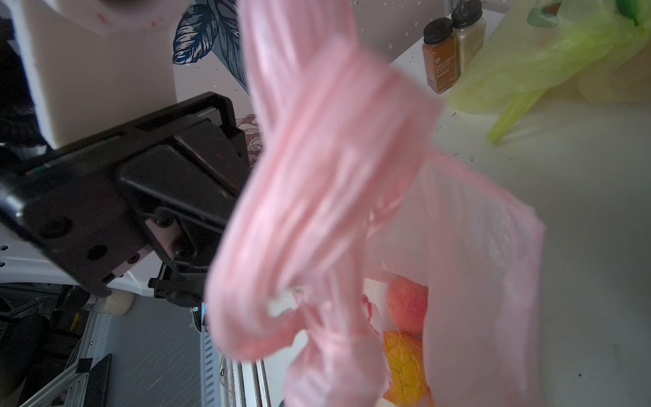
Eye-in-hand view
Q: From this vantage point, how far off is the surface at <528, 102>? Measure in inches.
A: 10.8 in
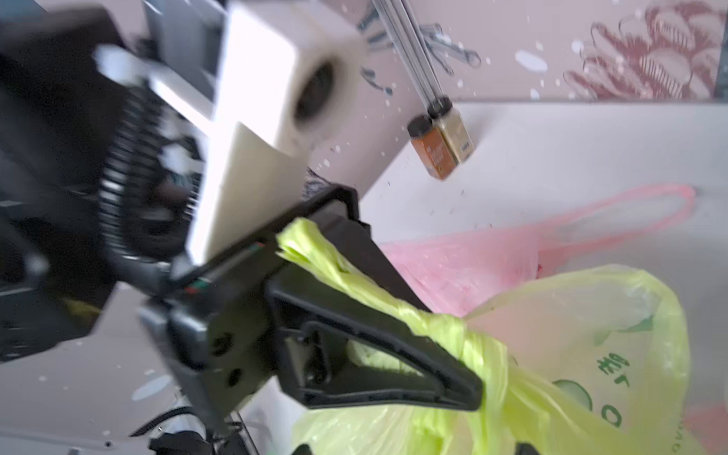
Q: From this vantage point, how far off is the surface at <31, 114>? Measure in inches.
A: 5.9 in
